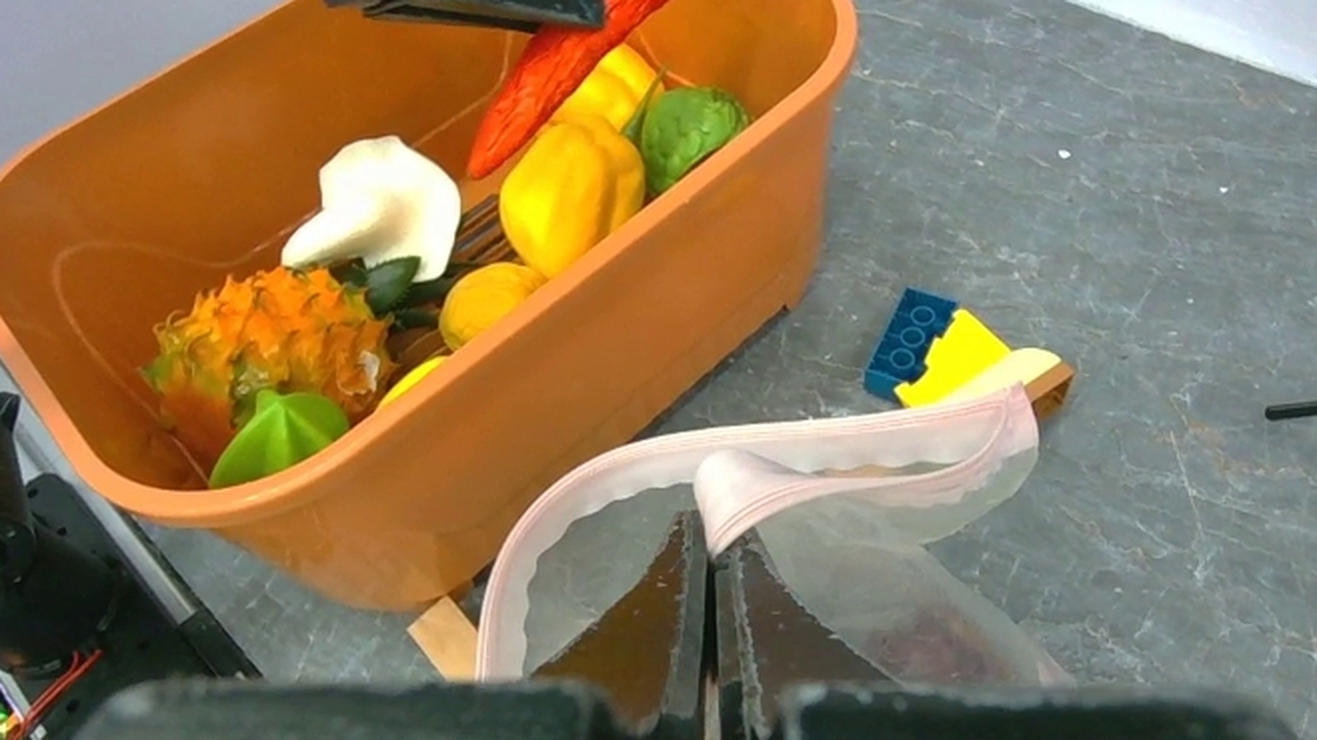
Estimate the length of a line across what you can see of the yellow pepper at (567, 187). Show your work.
Real size ≈ 8.4 cm
Opposite edges: (507, 235), (629, 140)
Size in the image = √((629 - 507)² + (235 - 140)²) = 155 px
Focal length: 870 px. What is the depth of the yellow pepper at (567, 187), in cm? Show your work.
Distance from the camera = focal length × real size / size in the image = 870 × 8.4 / 155 = 47.1 cm
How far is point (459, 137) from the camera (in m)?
0.56
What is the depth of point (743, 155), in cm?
35.1
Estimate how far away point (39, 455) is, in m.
0.52
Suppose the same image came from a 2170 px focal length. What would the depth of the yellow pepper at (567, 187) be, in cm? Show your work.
Distance from the camera = focal length × real size / size in the image = 2170 × 8.4 / 155 = 117.6 cm
